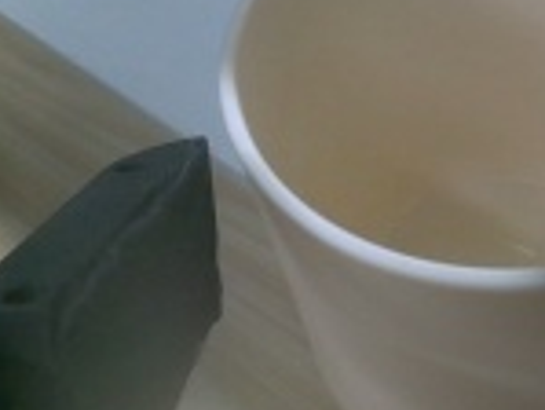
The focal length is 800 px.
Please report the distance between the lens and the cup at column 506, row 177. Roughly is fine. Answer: 19 cm from the camera.
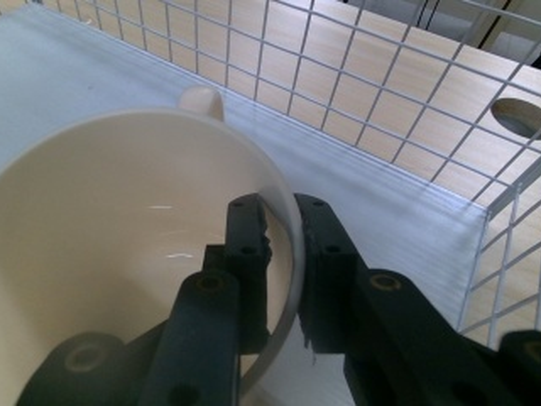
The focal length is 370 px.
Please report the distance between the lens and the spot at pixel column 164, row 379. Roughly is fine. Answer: 5 cm from the camera.
